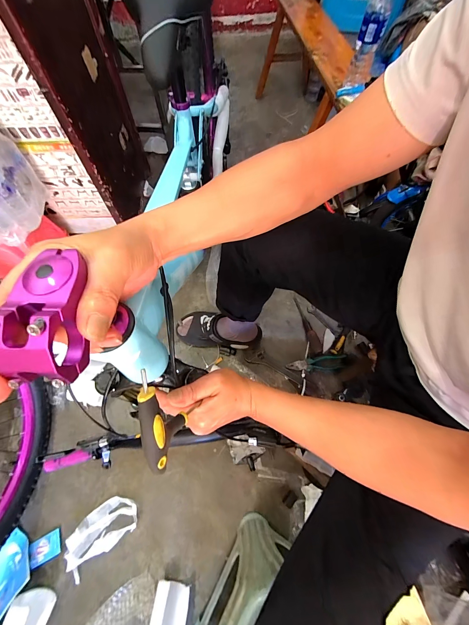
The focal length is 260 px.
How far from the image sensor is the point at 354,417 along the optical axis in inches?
12.53

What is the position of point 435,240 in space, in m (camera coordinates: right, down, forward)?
(0.215, -0.078, 0.279)

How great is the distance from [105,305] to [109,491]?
76.0 centimetres

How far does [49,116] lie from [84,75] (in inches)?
7.64

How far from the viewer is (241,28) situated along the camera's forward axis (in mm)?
1922

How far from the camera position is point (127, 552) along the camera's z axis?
0.675m

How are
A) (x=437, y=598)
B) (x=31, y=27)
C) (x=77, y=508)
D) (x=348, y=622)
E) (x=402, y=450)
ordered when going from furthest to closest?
(x=77, y=508) → (x=437, y=598) → (x=31, y=27) → (x=348, y=622) → (x=402, y=450)

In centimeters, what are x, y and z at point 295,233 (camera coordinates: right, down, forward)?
(10.1, -13.3, 42.8)

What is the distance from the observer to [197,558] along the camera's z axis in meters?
0.660

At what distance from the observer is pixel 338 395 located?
81.0 centimetres

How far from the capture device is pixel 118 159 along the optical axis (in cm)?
92.9

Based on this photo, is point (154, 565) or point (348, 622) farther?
point (154, 565)

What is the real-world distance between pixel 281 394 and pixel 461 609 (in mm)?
678

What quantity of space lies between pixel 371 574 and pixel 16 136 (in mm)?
1181

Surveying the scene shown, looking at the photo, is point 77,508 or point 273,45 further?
point 273,45

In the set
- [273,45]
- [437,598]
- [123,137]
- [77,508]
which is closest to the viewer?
[437,598]

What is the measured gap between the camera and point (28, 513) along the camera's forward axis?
0.698 m

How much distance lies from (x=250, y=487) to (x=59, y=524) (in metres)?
0.499

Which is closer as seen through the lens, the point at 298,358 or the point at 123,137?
the point at 298,358

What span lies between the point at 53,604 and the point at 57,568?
5.9cm

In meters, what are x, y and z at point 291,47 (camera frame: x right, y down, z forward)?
(0.459, -2.123, 2.004)

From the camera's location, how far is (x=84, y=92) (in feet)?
2.325

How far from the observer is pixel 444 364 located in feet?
1.103
